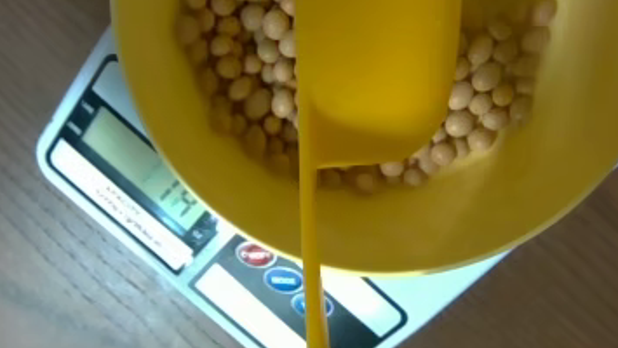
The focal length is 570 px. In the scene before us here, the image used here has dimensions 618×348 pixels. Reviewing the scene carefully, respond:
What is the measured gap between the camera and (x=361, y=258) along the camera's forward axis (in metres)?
0.138

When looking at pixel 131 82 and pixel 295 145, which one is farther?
pixel 295 145

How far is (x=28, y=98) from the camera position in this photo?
22.8 cm

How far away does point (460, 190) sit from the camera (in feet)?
0.510

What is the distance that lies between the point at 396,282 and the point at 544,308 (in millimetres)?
65

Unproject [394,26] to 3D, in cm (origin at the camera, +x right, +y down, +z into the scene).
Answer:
(1.7, -2.9, 11.7)

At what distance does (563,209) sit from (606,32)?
44 millimetres

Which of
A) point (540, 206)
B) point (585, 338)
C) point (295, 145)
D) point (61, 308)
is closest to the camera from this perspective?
point (540, 206)

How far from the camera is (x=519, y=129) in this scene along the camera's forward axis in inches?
6.14

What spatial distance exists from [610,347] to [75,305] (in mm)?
227

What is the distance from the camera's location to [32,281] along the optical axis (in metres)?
0.249

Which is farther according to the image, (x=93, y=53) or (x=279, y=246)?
(x=93, y=53)

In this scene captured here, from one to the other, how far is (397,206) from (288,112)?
0.040 meters

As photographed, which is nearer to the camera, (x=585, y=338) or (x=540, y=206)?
(x=540, y=206)

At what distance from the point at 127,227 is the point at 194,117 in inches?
3.40

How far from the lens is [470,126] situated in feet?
0.524

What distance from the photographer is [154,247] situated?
21.8 centimetres

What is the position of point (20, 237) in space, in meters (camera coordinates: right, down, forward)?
(-0.126, 0.028, 0.244)

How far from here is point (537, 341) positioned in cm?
22.1

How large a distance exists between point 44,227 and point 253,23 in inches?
5.76

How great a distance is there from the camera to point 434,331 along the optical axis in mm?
227

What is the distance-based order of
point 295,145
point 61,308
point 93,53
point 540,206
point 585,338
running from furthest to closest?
point 61,308
point 585,338
point 93,53
point 295,145
point 540,206

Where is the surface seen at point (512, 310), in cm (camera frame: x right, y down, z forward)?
(8.1, 5.4, 22.0)
